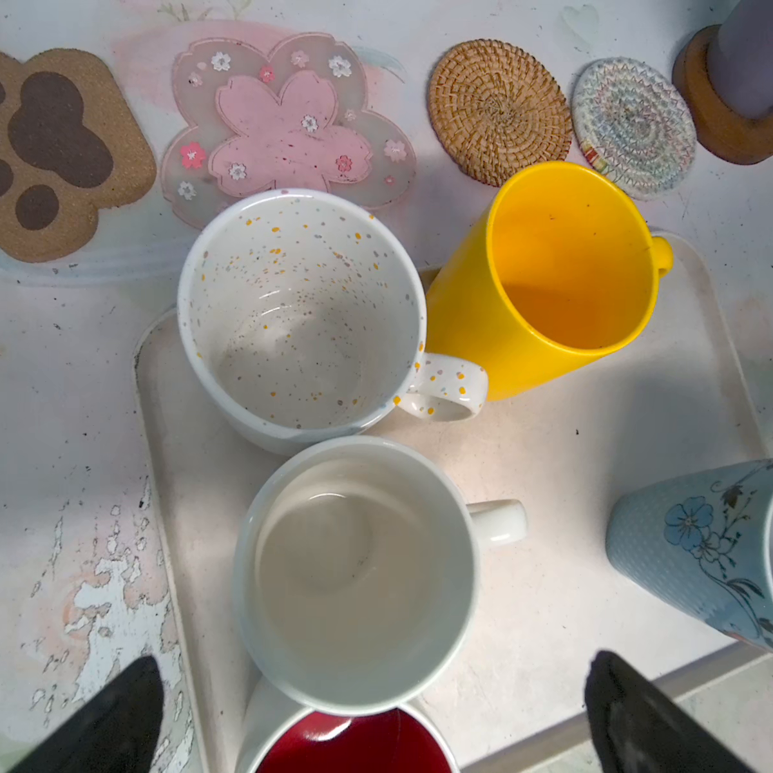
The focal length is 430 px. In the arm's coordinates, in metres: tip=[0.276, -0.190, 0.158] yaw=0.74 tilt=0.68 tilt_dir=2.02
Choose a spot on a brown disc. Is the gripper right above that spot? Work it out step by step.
Brown disc: at (498, 108)
Spot straight below the gripper: (314, 561)
Offset right in the picture ≈ 0.119 m
Offset up in the picture ≈ 0.279 m
Picture right, in the arm's axes = (cos(yaw), sin(yaw)) = (cos(0.74), sin(0.74)) = (0.738, 0.674)
Picture up, in the arm's axes = (-sin(yaw), cos(yaw)) = (-0.674, 0.738)
Move = offset right × picture right + offset up × picture up = 0.119 × (0.738, 0.674) + 0.279 × (-0.674, 0.738) = (-0.100, 0.286) m
New position = tip + move = (0.276, -0.190) + (-0.100, 0.286) = (0.176, 0.096) m
Length of the move = √((-0.100)² + 0.286²) = 0.303 m
Lined up (within 0.02 m)? 0.303 ≥ 0.02, so no
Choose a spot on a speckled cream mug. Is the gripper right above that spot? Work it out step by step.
Speckled cream mug: at (300, 291)
Spot straight below the gripper: (314, 561)
Offset right in the picture ≈ -0.013 m
Offset up in the picture ≈ 0.132 m
Picture right, in the arm's axes = (cos(yaw), sin(yaw)) = (cos(0.74), sin(0.74)) = (0.738, 0.674)
Picture up, in the arm's axes = (-sin(yaw), cos(yaw)) = (-0.674, 0.738)
Move = offset right × picture right + offset up × picture up = -0.013 × (0.738, 0.674) + 0.132 × (-0.674, 0.738) = (-0.099, 0.089) m
New position = tip + move = (0.276, -0.190) + (-0.099, 0.089) = (0.177, -0.101) m
Length of the move = √((-0.099)² + 0.089²) = 0.133 m
Lined up (within 0.02 m)? 0.133 ≥ 0.02, so no
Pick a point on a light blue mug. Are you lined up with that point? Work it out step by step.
Light blue mug: at (730, 519)
Spot straight below the gripper: (314, 561)
Offset right in the picture ≈ 0.173 m
Offset up in the picture ≈ 0.022 m
Picture right, in the arm's axes = (cos(yaw), sin(yaw)) = (cos(0.74), sin(0.74)) = (0.738, 0.674)
Picture up, in the arm's axes = (-sin(yaw), cos(yaw)) = (-0.674, 0.738)
Move = offset right × picture right + offset up × picture up = 0.173 × (0.738, 0.674) + 0.022 × (-0.674, 0.738) = (0.113, 0.133) m
New position = tip + move = (0.276, -0.190) + (0.113, 0.133) = (0.389, -0.057) m
Length of the move = √(0.113² + 0.133²) = 0.175 m
Lined up (within 0.02 m)? 0.175 ≥ 0.02, so no
